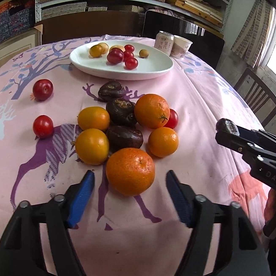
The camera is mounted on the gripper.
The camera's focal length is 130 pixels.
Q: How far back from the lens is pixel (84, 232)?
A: 3.7 in
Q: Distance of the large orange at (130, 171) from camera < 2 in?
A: no
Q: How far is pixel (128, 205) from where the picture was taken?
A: 4.7 in
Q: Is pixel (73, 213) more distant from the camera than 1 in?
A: yes
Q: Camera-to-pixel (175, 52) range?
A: 15.2 in
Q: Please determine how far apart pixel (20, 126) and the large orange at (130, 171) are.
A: 7.3 in
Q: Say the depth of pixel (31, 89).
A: 7.5 in
